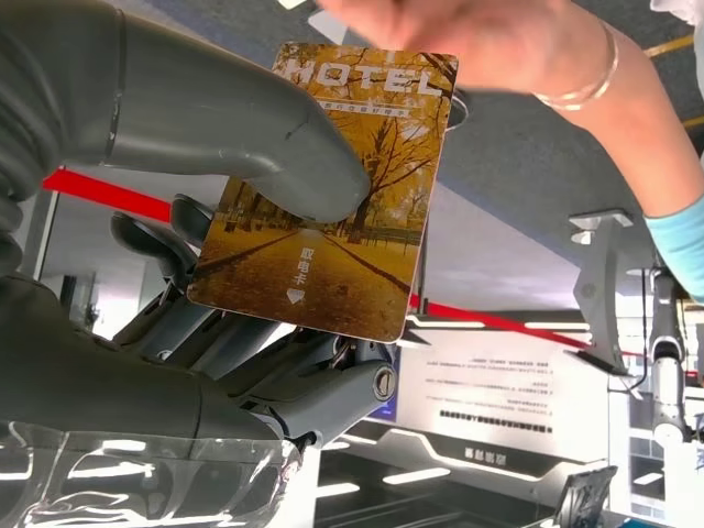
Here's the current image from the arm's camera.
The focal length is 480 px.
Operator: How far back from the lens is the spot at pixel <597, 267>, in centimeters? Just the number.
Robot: 300.0
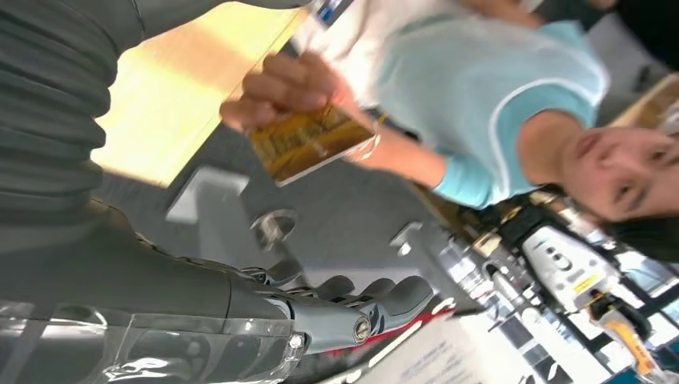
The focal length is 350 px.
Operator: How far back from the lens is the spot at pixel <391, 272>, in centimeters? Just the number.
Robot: 420.3
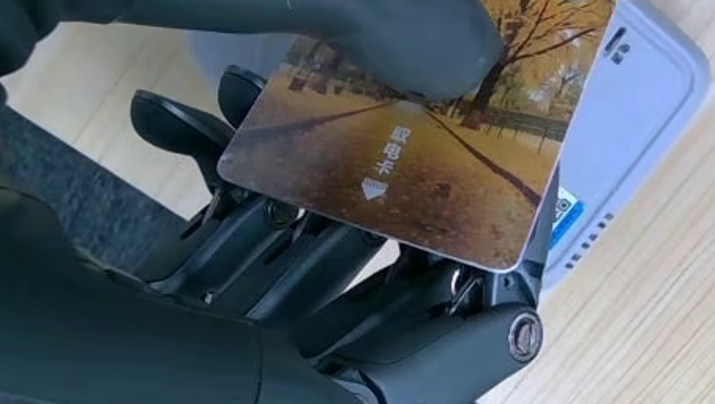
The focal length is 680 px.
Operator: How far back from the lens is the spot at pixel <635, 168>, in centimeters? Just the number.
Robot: 18.0
